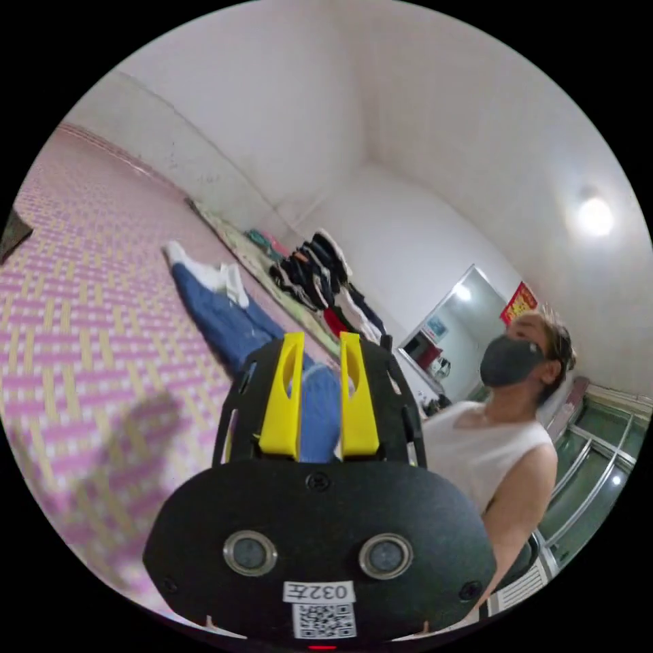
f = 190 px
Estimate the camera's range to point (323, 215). About 2.47 metres.
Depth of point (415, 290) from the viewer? Roughly 2.28 metres from the viewpoint.
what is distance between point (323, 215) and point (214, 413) My estimate is 2.88 metres.
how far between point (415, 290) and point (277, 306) Somewhere around 1.90 metres.
